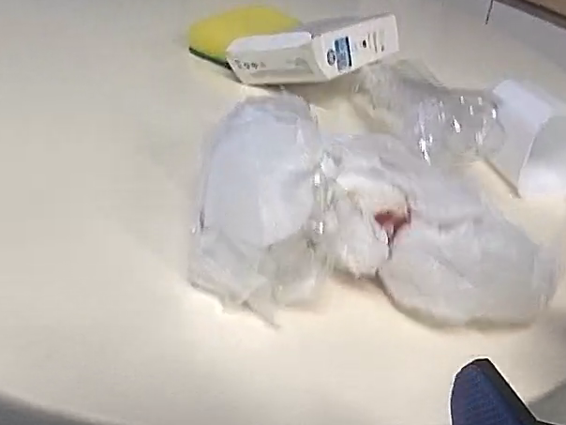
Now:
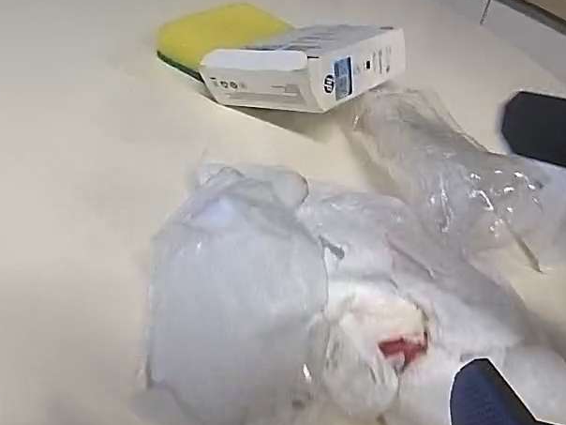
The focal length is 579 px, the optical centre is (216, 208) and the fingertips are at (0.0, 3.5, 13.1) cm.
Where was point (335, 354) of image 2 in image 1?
[335, 222]
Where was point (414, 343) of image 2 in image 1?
[400, 215]
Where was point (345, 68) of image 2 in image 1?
[344, 45]
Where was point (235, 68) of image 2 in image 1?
[254, 50]
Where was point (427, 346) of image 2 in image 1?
[410, 218]
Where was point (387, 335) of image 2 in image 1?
[378, 209]
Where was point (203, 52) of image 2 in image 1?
[228, 41]
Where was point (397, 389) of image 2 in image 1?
[390, 251]
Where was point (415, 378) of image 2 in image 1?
[403, 240]
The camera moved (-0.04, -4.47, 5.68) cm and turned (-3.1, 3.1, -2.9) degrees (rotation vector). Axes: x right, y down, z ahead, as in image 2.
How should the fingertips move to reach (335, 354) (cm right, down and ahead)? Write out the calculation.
Match in image 1: (335, 222)
Lens distortion: small
With the camera's turn undone = (335, 222) rotated by (3.1, -3.1, 2.9) degrees = (303, 196)
Parallax in y = 196 − 354 = -158 px
Pixels from centre = 196 − 208 = -12 px
Depth = (focal length × move down − pixels from centre × move ahead) / parallax = (579 × (-4.47) − (-12) × 5.68) / (-158) = (-2588.13 − (-68.16)) / (-158) = -2519.97 / (-158) = 15.9 cm
Right of the camera ≈ 3.4 cm
Down from the camera ≈ 4.2 cm
Offset = (right, down, depth) − fingertips = (3.4, 4.2, 15.9) − (0.0, 3.5, 13.1) = (3.4, 0.7, 2.8) cm
Is that point where the fingertips would close? no
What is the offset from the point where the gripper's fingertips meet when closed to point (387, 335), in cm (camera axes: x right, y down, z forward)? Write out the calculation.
Match in image 1: (378, 209)
Lens distortion: small
With the camera's turn undone = (378, 209) rotated by (3.1, -3.1, 2.9) degrees = (345, 185)
Parallax in y = 185 − 335 = -150 px
Pixels from centre = 185 − 208 = -23 px
Depth = (focal length × move down − pixels from centre × move ahead) / parallax = (579 × (-4.47) − (-23) × 5.68) / (-150) = (-2588.13 − (-130.64)) / (-150) = -2457.49 / (-150) = 16.4 cm
Right of the camera ≈ 5.1 cm
Down from the camera ≈ 3.8 cm
Offset = (right, down, depth) − fingertips = (5.1, 3.8, 16.4) − (0.0, 3.5, 13.1) = (5.1, 0.3, 3.3) cm
Is that point where the fingertips would close? no
